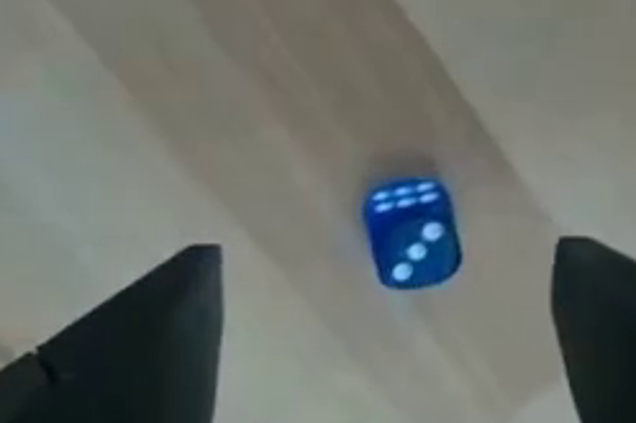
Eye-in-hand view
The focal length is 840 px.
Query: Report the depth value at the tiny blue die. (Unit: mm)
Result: 130mm
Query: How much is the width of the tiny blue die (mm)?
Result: 14mm
